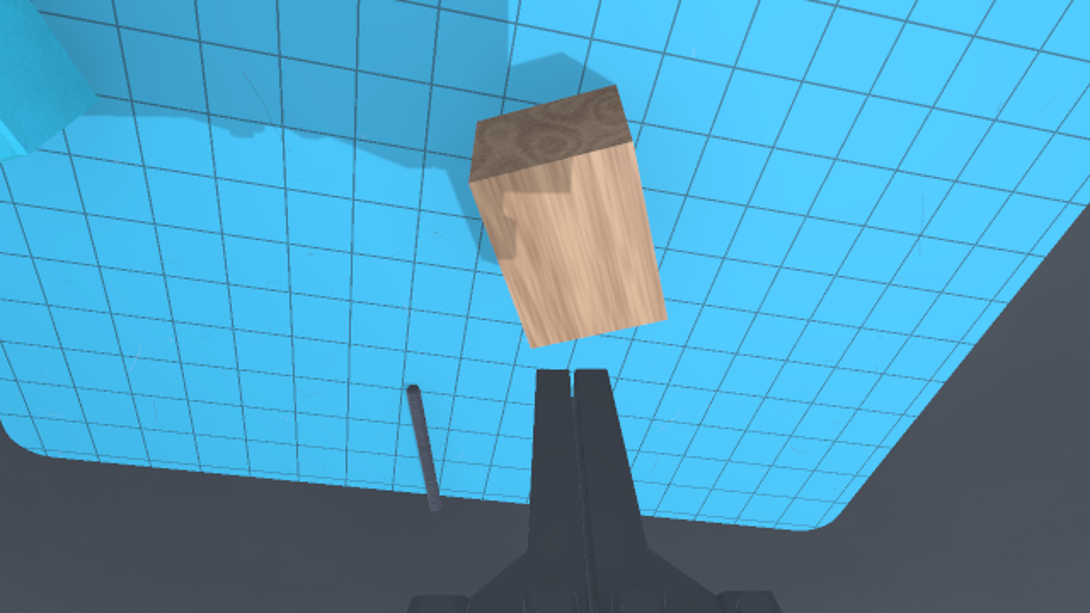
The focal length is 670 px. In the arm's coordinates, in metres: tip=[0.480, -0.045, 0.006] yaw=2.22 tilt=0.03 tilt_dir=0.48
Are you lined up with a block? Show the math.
Block: at (567, 217)
Where the gripper would land: (561, 269)
Error right in the picture: about 0.001 m
Error up in the picture: about 0.014 m
Picture right, in the arm's axes = (cos(yaw), sin(yaw)) = (cos(2.22), sin(2.22)) = (-0.605, 0.797)
Picture up, in the arm's axes = (-sin(yaw), cos(yaw)) = (-0.797, -0.605)
Move = error right * picture right + error up * picture up = 0.001 * (-0.605, 0.797) + 0.014 * (-0.797, -0.605) = (-0.012, -0.008) m
Goal = tip + move = (0.480, -0.045) + (-0.012, -0.008) = (0.468, -0.053) m
Length of the move = sqrt((-0.012)^2 + (-0.008)^2) = 0.014 m
Lined up (within 0.02 m)? 0.014 < 0.02, so yes
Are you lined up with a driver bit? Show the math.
Driver bit: at (423, 446)
Where the gripper would land: (561, 269)
Error right in the picture: about -0.045 m
Error up in the picture: about -0.100 m
Picture right, in the arm's axes = (cos(yaw), sin(yaw)) = (cos(2.22), sin(2.22)) = (-0.605, 0.797)
Picture up, in the arm's axes = (-sin(yaw), cos(yaw)) = (-0.797, -0.605)
Move = error right * picture right + error up * picture up = -0.045 * (-0.605, 0.797) + (-0.100) * (-0.797, -0.605) = (0.107, 0.025) m
Goal = tip + move = (0.480, -0.045) + (0.107, 0.025) = (0.587, -0.020) m
Length of the move = sqrt(0.107^2 + 0.025^2) = 0.110 m
Lined up (within 0.02 m)? 0.110 >= 0.02, so no
